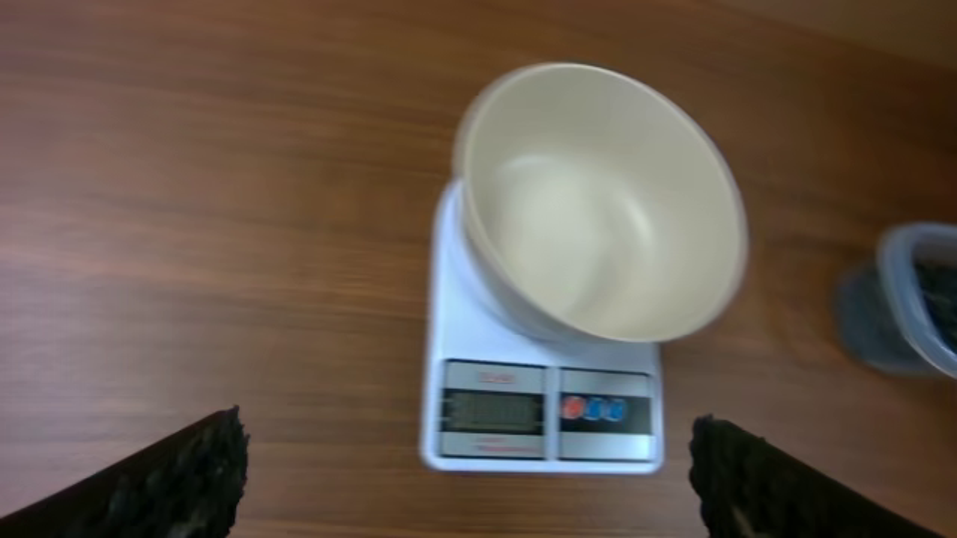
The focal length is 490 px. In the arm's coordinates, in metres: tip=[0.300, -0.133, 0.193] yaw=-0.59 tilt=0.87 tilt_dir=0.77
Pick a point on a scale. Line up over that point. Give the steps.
Scale: pixel (546, 411)
Spot straight below the gripper: (391, 459)
Gap right in the image ~ 0.090 m
Gap up in the image ~ 0.028 m
Image right, in the arm's axes = (cos(yaw), sin(yaw)) = (cos(-0.59), sin(-0.59)) = (0.831, -0.556)
Image up, in the arm's axes = (-sin(yaw), cos(yaw)) = (0.556, 0.831)
Move = gap right * image right + gap up * image up = 0.090 * (0.831, -0.556) + 0.028 * (0.556, 0.831) = (0.090, -0.027) m
New position = tip + move = (0.300, -0.133) + (0.090, -0.027) = (0.390, -0.160) m
Distance to move = sqrt(0.090**2 + (-0.027)**2) = 0.094 m
Lined up already (within 0.02 m)? 0.094 >= 0.02, so no
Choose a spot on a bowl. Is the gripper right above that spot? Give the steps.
Bowl: pixel (598, 202)
Spot straight below the gripper: (391, 459)
Gap right in the image ~ 0.125 m
Gap up in the image ~ 0.164 m
Image right, in the arm's axes = (cos(yaw), sin(yaw)) = (cos(-0.59), sin(-0.59)) = (0.831, -0.556)
Image up, in the arm's axes = (-sin(yaw), cos(yaw)) = (0.556, 0.831)
Move = gap right * image right + gap up * image up = 0.125 * (0.831, -0.556) + 0.164 * (0.556, 0.831) = (0.195, 0.067) m
New position = tip + move = (0.300, -0.133) + (0.195, 0.067) = (0.495, -0.066) m
Distance to move = sqrt(0.195**2 + 0.067**2) = 0.206 m
Lined up (within 0.02 m)? 0.206 >= 0.02, so no
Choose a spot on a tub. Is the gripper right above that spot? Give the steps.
Tub: pixel (912, 299)
Spot straight below the gripper: (391, 459)
Gap right in the image ~ 0.348 m
Gap up in the image ~ 0.106 m
Image right, in the arm's axes = (cos(yaw), sin(yaw)) = (cos(-0.59), sin(-0.59)) = (0.831, -0.556)
Image up, in the arm's axes = (-sin(yaw), cos(yaw)) = (0.556, 0.831)
Move = gap right * image right + gap up * image up = 0.348 * (0.831, -0.556) + 0.106 * (0.556, 0.831) = (0.348, -0.105) m
New position = tip + move = (0.300, -0.133) + (0.348, -0.105) = (0.648, -0.238) m
Distance to move = sqrt(0.348**2 + (-0.105)**2) = 0.363 m
Lined up (within 0.02 m)? 0.363 >= 0.02, so no
